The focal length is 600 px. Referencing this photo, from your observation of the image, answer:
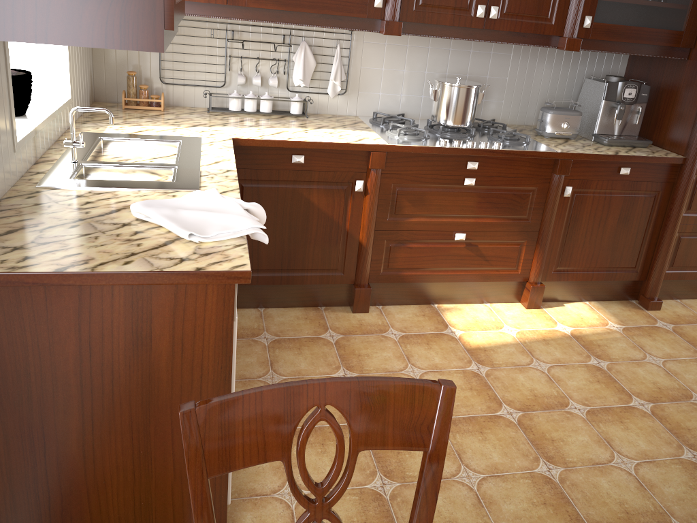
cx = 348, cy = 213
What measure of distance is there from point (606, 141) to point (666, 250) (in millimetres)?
648

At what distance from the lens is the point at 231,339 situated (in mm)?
1356

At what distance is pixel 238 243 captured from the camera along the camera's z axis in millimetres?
1433

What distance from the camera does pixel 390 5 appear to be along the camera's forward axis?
2.50 meters

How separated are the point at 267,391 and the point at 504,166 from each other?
2.24m

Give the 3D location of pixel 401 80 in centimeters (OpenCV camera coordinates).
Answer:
(28, -69, 312)

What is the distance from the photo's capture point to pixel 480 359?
2547 millimetres

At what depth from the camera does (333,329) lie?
2661mm

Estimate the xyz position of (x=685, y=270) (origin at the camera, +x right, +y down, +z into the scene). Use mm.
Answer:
(1803, 307, 3222)

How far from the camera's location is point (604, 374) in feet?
8.30

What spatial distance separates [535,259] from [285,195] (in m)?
1.29

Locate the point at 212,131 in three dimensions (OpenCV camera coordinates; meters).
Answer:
(-0.56, -0.34, 2.48)

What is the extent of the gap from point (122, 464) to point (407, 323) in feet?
5.20

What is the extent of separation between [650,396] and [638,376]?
5.3 inches

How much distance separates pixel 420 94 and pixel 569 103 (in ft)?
2.89

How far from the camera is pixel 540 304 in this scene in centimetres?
303

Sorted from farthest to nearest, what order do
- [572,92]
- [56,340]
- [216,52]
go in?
[572,92], [216,52], [56,340]

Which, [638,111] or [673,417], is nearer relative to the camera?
[673,417]

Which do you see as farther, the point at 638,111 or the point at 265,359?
the point at 638,111

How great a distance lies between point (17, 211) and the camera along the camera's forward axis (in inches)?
58.6

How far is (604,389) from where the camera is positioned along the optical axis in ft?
7.97

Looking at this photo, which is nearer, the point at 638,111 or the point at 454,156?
the point at 454,156

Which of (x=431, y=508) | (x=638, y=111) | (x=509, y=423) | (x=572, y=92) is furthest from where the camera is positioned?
(x=572, y=92)
